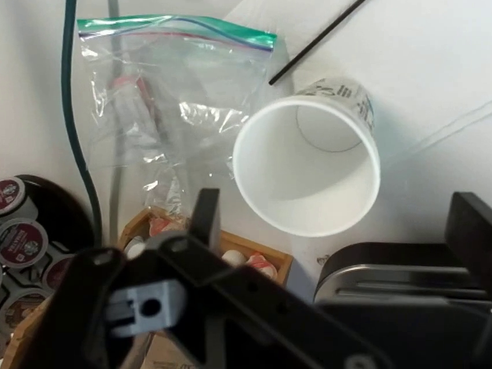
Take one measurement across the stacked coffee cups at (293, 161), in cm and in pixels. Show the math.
True size: about 8.6 cm
Endpoints: (233, 170), (378, 150)
Size in pixels = sqrt((378 - 233)^2 + (170 - 150)^2) = 146 px
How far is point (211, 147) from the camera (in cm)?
41.3
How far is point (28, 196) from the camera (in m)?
0.488
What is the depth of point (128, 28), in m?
0.389
